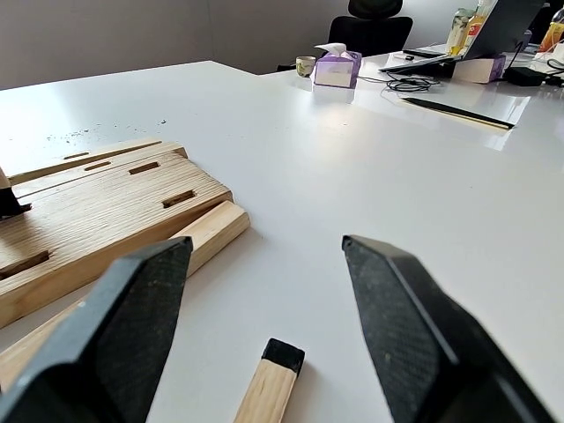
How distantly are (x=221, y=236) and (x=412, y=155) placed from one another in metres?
0.32

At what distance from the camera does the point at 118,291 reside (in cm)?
6.4

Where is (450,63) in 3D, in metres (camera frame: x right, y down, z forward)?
(0.493, -0.461, 0.751)

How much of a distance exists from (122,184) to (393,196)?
0.30 metres

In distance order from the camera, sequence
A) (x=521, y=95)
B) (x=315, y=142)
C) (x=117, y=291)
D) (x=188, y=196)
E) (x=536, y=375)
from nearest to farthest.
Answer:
1. (x=117, y=291)
2. (x=536, y=375)
3. (x=188, y=196)
4. (x=315, y=142)
5. (x=521, y=95)

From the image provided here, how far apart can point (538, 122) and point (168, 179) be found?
68.4cm

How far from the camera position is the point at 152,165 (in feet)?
1.03

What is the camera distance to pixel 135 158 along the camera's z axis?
12.62 inches

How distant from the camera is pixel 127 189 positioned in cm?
26.6

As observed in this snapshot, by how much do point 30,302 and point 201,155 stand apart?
0.26 meters

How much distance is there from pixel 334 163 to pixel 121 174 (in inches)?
10.46

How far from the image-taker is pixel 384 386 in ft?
0.24

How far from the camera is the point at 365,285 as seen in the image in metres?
0.09

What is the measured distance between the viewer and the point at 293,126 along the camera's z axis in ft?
1.59

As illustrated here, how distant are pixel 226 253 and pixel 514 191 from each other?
0.35 meters

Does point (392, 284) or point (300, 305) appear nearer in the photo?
point (392, 284)

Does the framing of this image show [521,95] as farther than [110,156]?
Yes

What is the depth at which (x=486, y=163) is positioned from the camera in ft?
1.25

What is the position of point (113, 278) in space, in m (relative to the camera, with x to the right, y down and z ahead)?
(-0.041, 0.013, 0.067)

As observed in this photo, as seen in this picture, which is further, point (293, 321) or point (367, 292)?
point (293, 321)

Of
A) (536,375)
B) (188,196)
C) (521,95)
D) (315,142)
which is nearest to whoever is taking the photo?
(536,375)

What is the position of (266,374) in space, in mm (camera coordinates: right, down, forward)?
(-5, 83, 151)

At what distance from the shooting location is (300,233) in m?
0.26
